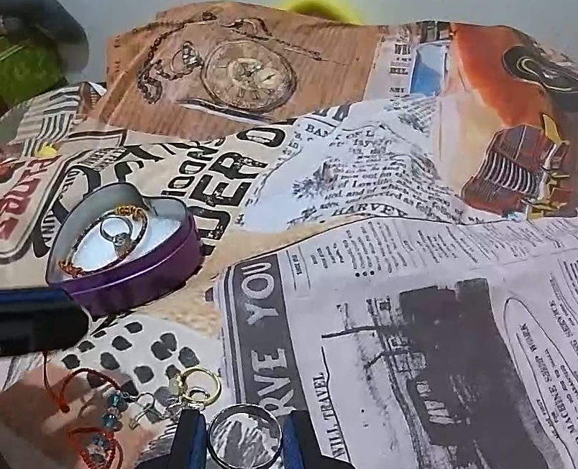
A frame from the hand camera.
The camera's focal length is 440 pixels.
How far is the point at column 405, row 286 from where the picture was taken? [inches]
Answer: approximately 8.7 inches
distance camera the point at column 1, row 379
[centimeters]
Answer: approximately 21.6 centimeters
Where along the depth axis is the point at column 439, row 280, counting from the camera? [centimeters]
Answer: approximately 22.5 centimeters
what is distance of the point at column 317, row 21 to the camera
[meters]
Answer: approximately 0.717 meters
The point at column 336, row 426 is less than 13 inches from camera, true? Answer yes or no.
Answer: yes
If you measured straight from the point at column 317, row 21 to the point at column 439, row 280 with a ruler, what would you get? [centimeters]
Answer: approximately 63.3 centimeters
